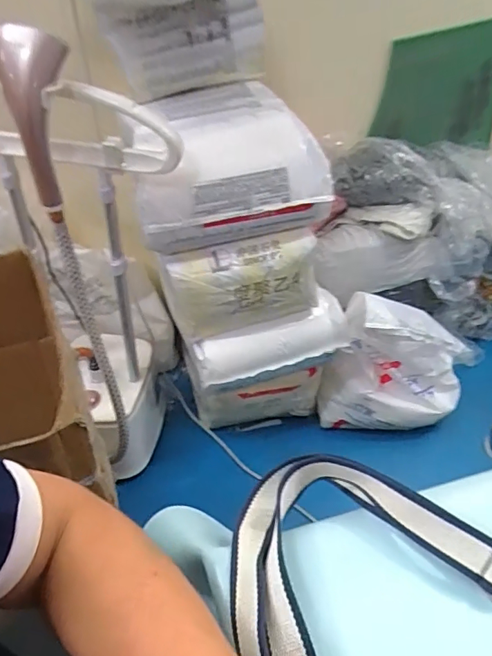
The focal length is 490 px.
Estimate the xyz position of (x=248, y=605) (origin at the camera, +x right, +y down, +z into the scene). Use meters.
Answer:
(0.002, 0.184, 0.326)

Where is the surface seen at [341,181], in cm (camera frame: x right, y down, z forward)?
(23.9, -37.0, 123.8)

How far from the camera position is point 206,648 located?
25.4cm

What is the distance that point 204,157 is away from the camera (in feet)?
2.800

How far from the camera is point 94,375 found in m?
1.088

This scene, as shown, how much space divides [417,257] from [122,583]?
1.234 meters

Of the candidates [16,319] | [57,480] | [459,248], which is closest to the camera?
[57,480]

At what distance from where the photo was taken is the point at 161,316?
1.397 m

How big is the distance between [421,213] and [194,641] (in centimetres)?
117.2

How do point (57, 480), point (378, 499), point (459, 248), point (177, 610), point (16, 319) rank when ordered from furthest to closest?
point (459, 248) → point (16, 319) → point (378, 499) → point (57, 480) → point (177, 610)

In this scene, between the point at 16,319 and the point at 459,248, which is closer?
the point at 16,319

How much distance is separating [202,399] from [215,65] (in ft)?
2.497

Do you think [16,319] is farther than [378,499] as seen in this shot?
Yes

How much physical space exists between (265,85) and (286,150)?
0.155 meters

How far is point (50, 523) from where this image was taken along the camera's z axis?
29.6 centimetres

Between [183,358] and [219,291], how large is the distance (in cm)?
50.3

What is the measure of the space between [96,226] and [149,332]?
30.8 centimetres

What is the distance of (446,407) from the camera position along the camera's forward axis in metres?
1.315

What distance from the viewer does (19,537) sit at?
0.276 meters

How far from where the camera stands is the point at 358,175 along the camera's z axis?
3.991 feet

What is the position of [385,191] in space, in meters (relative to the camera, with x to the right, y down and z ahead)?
(0.346, -0.337, 1.214)

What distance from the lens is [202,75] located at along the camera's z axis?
915 millimetres
